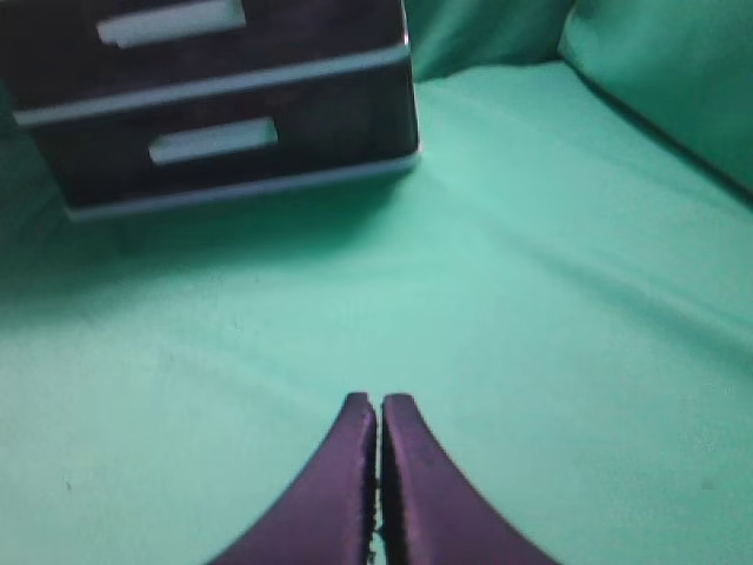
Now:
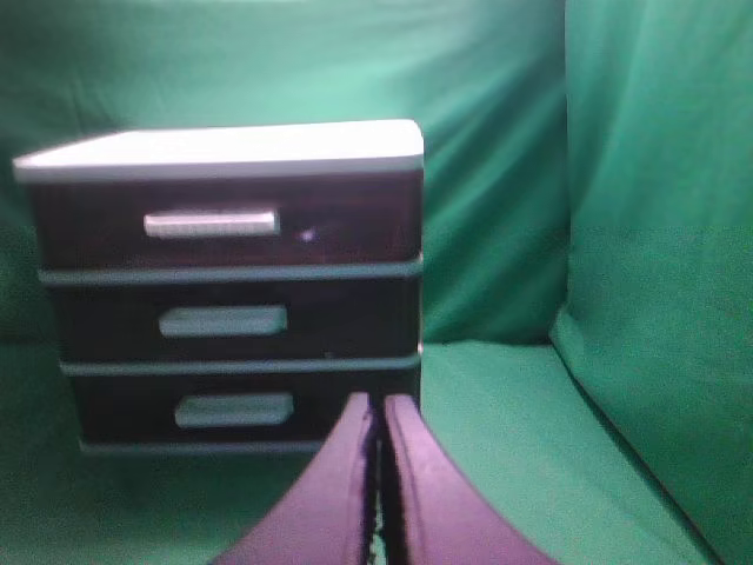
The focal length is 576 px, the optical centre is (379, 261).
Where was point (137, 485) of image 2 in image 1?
[133, 235]
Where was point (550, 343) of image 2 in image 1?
[560, 58]
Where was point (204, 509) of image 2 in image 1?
[203, 242]
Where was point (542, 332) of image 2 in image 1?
[551, 49]
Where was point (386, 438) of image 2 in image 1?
on the gripper
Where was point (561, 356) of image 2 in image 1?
[573, 65]
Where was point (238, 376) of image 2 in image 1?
[209, 103]
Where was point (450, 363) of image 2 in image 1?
[451, 93]
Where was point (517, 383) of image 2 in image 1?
[525, 96]
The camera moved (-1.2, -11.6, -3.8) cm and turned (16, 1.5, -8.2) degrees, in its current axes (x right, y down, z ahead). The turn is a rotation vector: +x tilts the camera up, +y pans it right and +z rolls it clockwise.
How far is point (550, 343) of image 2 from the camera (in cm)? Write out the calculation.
In image 1: (560, 58)
Lens distortion: small
Corrected for the turn = (560, 58) rotated by (-16, -1.5, 8.2) degrees = (549, 252)
Parallax in y = 252 - 343 = -91 px
Pixels from centre = 252 - 261 = -9 px
Depth = (focal length * move down - pixels from centre * move ahead) / parallax = (576 * (-11.6) - (-9) * (-3.8)) / (-91) = (-6681.6 - 34.2) / (-91) = -6715.8 / (-91) = 73.8 cm
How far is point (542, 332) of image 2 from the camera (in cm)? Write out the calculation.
In image 1: (551, 49)
Lens distortion: small
Corrected for the turn = (551, 49) rotated by (-16, -1.5, 8.2) degrees = (542, 243)
Parallax in y = 243 - 332 = -89 px
Pixels from centre = 243 - 261 = -18 px
Depth = (focal length * move down - pixels from centre * move ahead) / parallax = (576 * (-11.6) - (-18) * (-3.8)) / (-89) = (-6681.6 - 68.4) / (-89) = -6750 / (-89) = 75.8 cm
